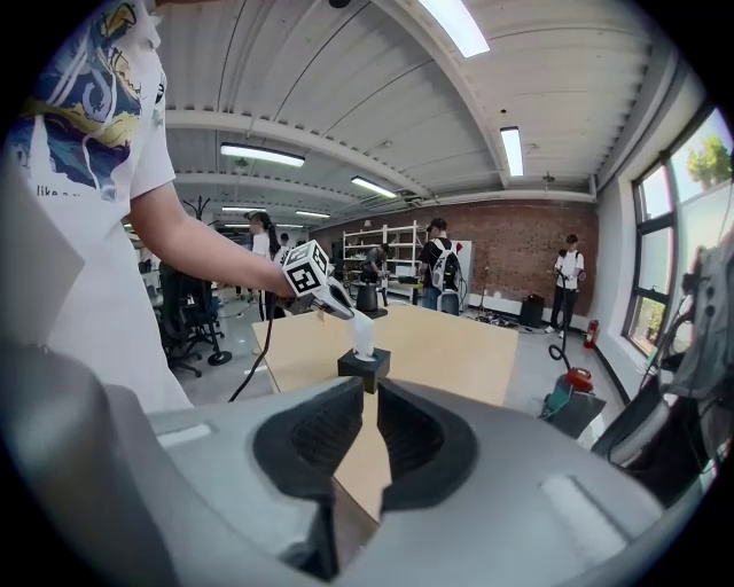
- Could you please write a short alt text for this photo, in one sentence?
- A fisheye view from a gripper in a busy workshop, where a person in a white T-shirt reaches over a wooden table.
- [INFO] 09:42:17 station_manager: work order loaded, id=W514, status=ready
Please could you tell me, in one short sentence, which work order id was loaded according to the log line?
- The work order id that was loaded is W514.
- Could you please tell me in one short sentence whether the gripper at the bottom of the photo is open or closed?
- The gripper is open, with a gap between its two black fingers.
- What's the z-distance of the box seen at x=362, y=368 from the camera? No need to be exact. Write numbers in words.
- Forty-one centimetres.
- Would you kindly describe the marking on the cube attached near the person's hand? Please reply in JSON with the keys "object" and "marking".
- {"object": "cube near the person's hand", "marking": "black and white square fiducial-style pattern"}
